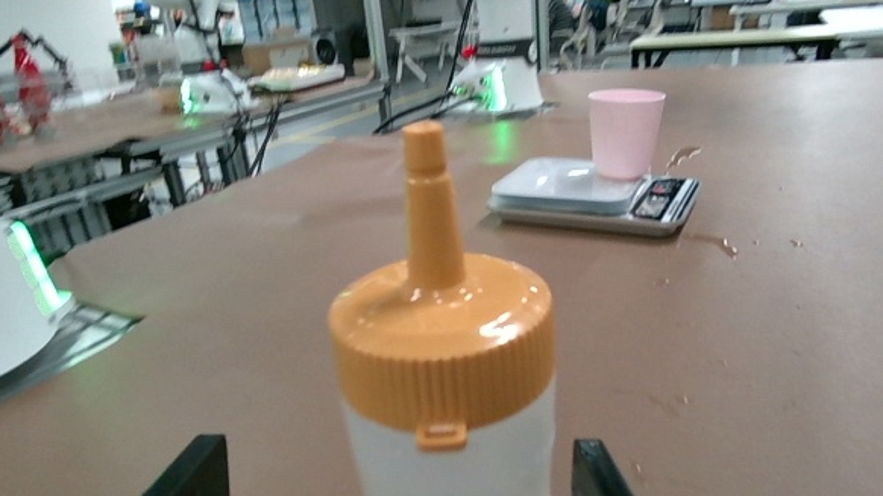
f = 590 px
**Question:** Locate a bottle and estimate the distance from the camera (inches).
**Answer:** column 448, row 478, 5.3 inches

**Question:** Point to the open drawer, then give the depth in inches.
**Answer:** no open drawer in this image

